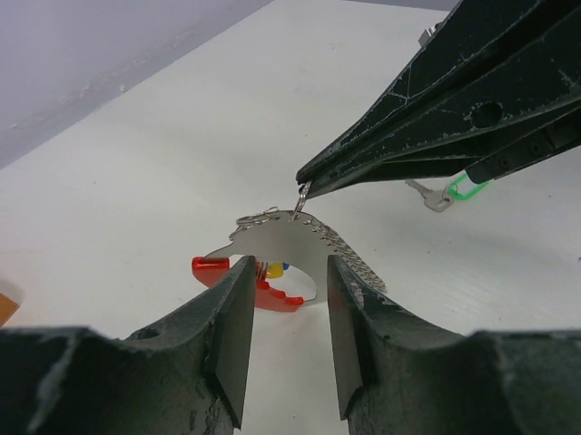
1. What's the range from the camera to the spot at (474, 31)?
The spot at (474, 31) sits 10.7 cm from the camera.
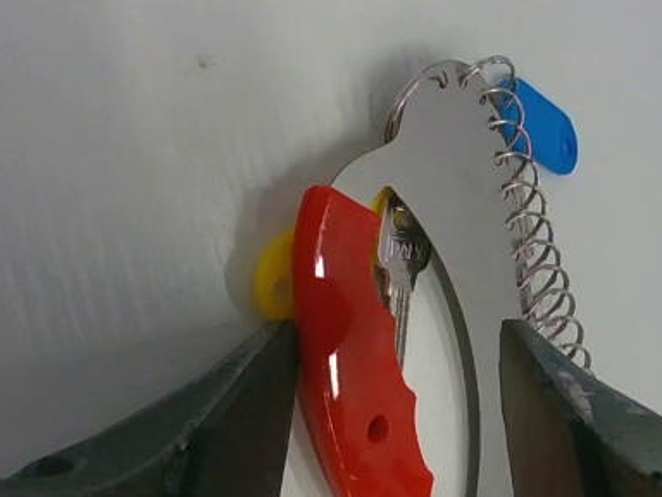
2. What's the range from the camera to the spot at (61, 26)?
The spot at (61, 26) sits 11.7 cm from the camera.
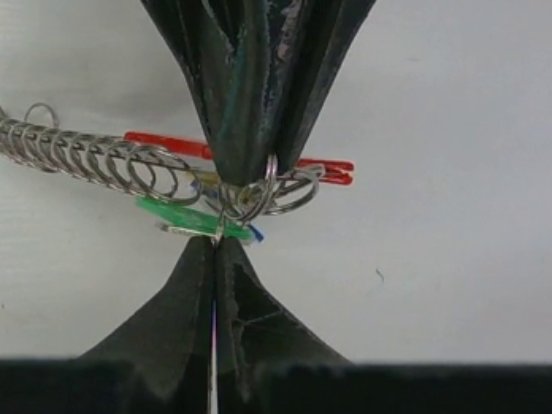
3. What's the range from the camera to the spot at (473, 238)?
The spot at (473, 238) sits 38.1 cm from the camera.
